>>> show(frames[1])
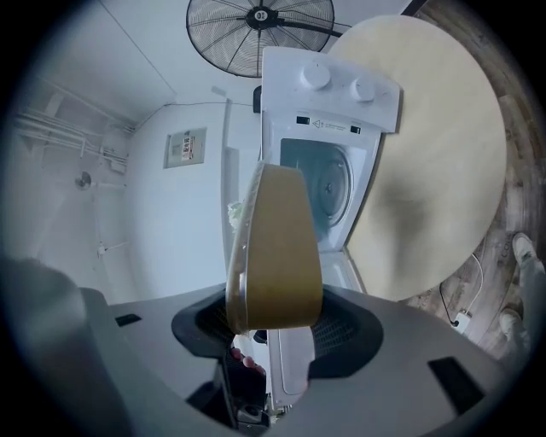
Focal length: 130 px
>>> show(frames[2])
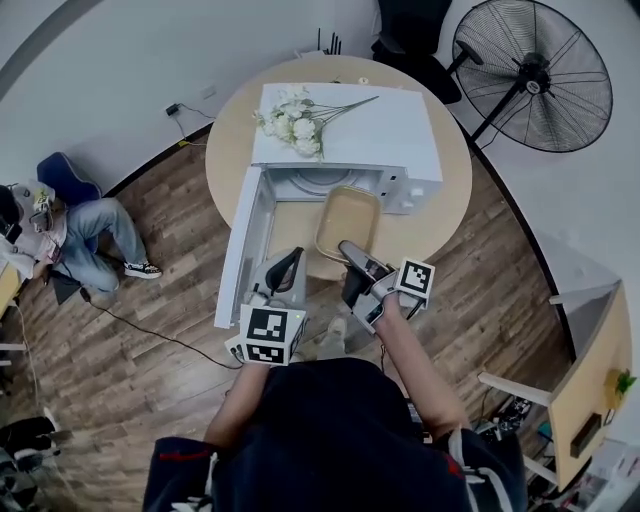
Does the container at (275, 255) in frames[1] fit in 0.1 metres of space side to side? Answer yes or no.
Yes.
